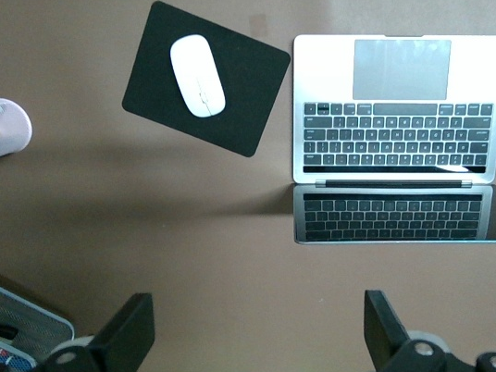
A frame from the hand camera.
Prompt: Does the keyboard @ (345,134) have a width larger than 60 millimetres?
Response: yes

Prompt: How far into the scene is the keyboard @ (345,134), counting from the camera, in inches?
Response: It's roughly 20.6 inches from the lens.

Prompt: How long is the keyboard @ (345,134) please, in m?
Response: 0.273 metres.

